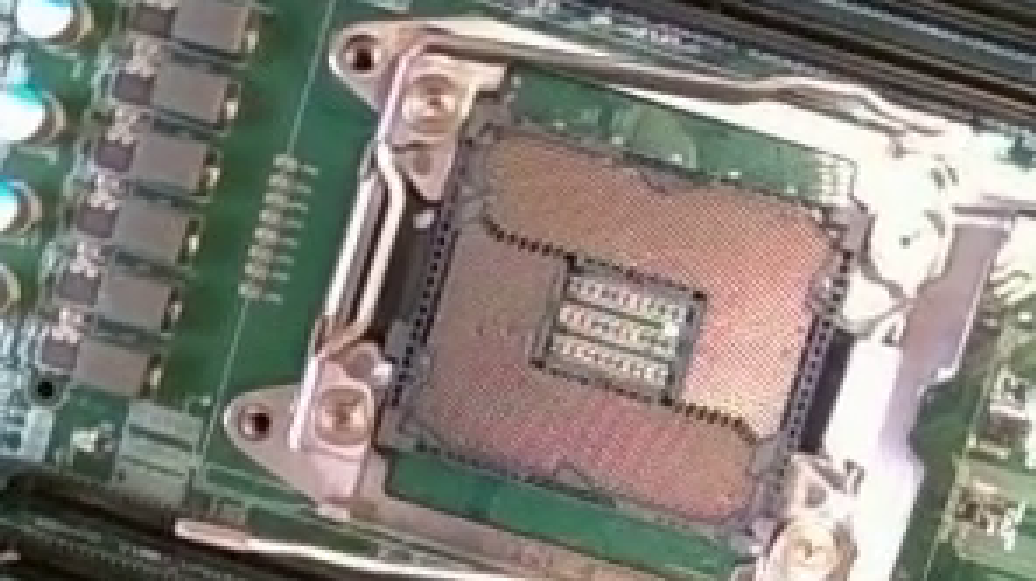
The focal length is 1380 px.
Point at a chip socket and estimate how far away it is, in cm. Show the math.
Pixel: (617, 330)
Edges: (420, 277), (816, 382)
Span in pixels = √((816 - 420)² + (382 - 277)²) = 410 px
Real span ≈ 5.9 cm
Depth = focal length · real span / span in pixels = 1380 · 5.9 / 410 = 19.9 cm
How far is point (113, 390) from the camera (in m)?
0.200
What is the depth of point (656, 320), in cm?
20.2
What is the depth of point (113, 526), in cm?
20.4
